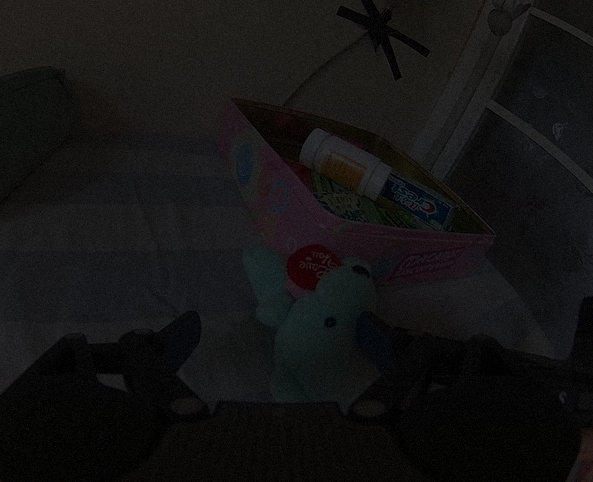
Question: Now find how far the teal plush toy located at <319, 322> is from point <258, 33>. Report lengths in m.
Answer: roughly 0.390 m

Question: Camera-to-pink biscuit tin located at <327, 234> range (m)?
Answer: roughly 0.212 m

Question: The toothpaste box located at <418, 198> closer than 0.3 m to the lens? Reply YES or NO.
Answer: NO

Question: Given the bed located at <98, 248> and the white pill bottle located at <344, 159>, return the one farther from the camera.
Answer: the white pill bottle

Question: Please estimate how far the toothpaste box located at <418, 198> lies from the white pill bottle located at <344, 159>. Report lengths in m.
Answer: roughly 0.128 m

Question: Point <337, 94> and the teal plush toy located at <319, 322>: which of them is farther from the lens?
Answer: point <337, 94>

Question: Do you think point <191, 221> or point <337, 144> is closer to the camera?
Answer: point <191, 221>

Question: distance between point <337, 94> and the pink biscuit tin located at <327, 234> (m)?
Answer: roughly 0.369 m

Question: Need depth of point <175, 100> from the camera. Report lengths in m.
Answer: roughly 0.371 m

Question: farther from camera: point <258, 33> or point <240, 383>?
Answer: point <258, 33>

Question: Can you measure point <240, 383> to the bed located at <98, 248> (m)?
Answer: roughly 0.140 m

